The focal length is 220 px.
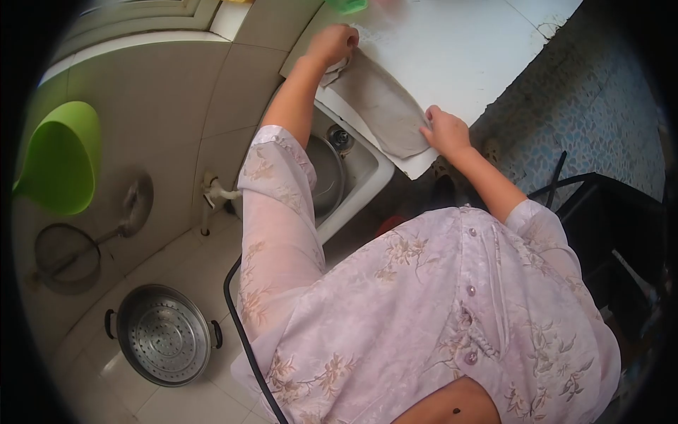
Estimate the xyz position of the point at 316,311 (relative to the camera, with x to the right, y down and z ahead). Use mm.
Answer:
(-22, 72, 164)

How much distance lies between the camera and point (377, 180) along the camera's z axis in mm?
537

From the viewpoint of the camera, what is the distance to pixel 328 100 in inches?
17.89

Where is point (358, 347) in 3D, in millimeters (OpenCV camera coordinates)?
(12, 96, 147)

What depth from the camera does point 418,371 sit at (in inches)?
5.13

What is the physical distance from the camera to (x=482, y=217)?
0.791 ft

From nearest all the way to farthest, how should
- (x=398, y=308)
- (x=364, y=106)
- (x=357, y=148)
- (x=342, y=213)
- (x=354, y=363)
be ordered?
(x=354, y=363), (x=398, y=308), (x=364, y=106), (x=342, y=213), (x=357, y=148)

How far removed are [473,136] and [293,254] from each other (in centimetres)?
105.1

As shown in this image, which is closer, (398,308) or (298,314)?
(298,314)

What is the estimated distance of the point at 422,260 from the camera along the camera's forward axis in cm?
22.7

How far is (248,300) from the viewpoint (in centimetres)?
17.0

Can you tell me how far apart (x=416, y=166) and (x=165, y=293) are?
77.2cm

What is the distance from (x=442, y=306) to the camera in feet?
0.558

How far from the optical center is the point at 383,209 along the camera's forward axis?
141.7 centimetres

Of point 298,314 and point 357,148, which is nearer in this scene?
point 298,314

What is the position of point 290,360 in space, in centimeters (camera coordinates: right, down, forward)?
(-4.1, 10.8, 14.1)

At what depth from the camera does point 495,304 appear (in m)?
0.150

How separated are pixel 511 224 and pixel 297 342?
1.032 feet

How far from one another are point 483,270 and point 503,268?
0.084ft

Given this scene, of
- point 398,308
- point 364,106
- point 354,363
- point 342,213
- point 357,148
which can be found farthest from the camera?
point 357,148

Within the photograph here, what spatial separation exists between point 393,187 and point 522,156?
32.18 inches

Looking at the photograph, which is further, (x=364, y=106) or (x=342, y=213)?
(x=342, y=213)

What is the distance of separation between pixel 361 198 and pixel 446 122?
309 millimetres
